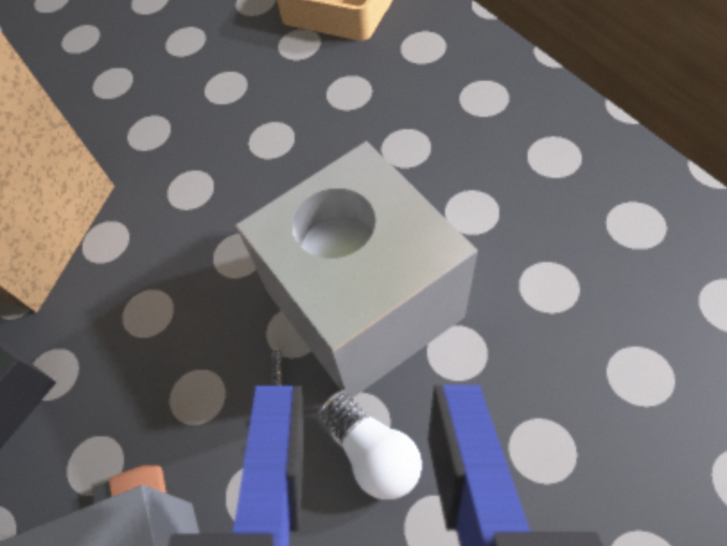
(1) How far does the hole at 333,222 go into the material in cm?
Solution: 2.1
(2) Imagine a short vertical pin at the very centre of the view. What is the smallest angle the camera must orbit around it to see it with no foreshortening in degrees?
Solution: 60
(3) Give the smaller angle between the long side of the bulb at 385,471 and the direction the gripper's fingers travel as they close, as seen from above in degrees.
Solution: 50
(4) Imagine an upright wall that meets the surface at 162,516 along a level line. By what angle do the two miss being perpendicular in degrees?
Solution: 90
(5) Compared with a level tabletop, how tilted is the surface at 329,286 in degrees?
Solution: 0
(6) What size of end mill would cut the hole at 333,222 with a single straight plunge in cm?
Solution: 3.4
